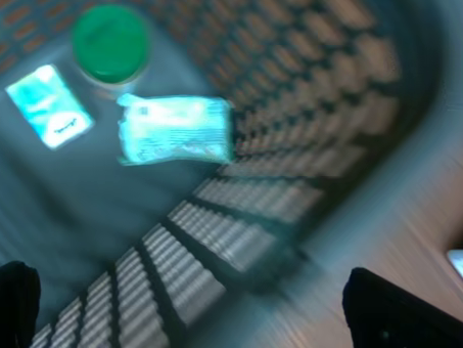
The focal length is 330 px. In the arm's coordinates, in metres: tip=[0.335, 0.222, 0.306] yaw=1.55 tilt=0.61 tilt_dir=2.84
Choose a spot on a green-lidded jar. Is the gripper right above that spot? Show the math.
Green-lidded jar: at (110, 34)
Going straight down, the gripper lands at: (140, 225)
Offset right in the picture: about -0.035 m
Offset up in the picture: about 0.175 m
Picture right, in the arm's axes = (cos(yaw), sin(yaw)) = (cos(1.55), sin(1.55)) = (0.021, 1.000)
Picture up, in the arm's axes = (-sin(yaw), cos(yaw)) = (-1.000, 0.021)
Move = offset right * picture right + offset up * picture up = -0.035 * (0.021, 1.000) + 0.175 * (-1.000, 0.021) = (-0.176, -0.031) m
New position = tip + move = (0.335, 0.222) + (-0.176, -0.031) = (0.159, 0.191) m
Distance to move = sqrt((-0.176)^2 + (-0.031)^2) = 0.179 m
Lined up (within 0.02 m)? 0.179 >= 0.02, so no
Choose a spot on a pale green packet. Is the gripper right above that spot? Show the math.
Pale green packet: at (174, 128)
Going straight down, the gripper lands at: (140, 225)
Offset right in the picture: about 0.033 m
Offset up in the picture: about 0.105 m
Picture right, in the arm's axes = (cos(yaw), sin(yaw)) = (cos(1.55), sin(1.55)) = (0.021, 1.000)
Picture up, in the arm's axes = (-sin(yaw), cos(yaw)) = (-1.000, 0.021)
Move = offset right * picture right + offset up * picture up = 0.033 * (0.021, 1.000) + 0.105 * (-1.000, 0.021) = (-0.104, 0.035) m
New position = tip + move = (0.335, 0.222) + (-0.104, 0.035) = (0.231, 0.257) m
Distance to move = sqrt((-0.104)^2 + 0.035^2) = 0.110 m
Lined up (within 0.02 m)? 0.110 >= 0.02, so no
